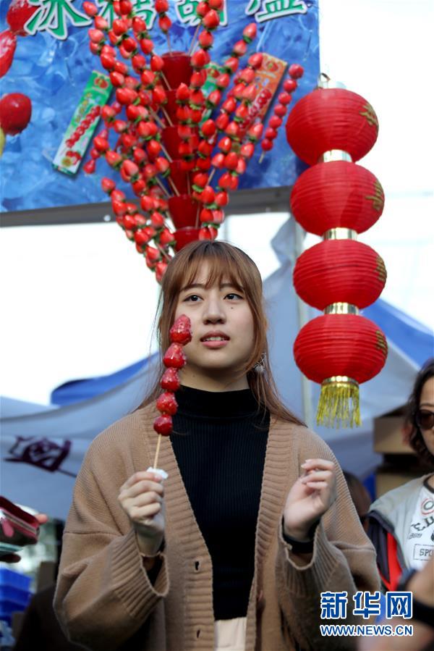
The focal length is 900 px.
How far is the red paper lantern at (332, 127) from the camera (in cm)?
348.6
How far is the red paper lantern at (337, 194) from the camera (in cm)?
340.4
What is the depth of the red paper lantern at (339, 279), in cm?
330.9
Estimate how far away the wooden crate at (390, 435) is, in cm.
445.3
